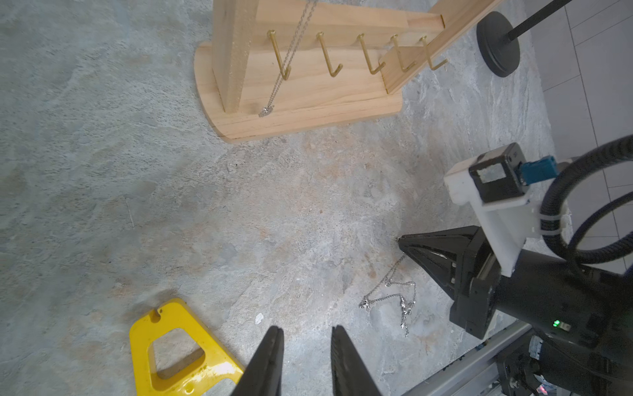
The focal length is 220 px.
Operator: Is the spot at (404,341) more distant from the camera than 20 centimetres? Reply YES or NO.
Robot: YES
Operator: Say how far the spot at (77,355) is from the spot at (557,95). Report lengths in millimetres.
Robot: 896 millimetres or so.
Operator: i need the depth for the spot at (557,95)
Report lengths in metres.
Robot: That's 0.517 metres.
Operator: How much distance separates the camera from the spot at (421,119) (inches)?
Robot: Around 12.7 inches.
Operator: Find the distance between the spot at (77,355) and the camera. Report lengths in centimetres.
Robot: 15.4 centimetres from the camera.
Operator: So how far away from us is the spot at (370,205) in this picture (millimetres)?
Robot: Looks like 268 millimetres.
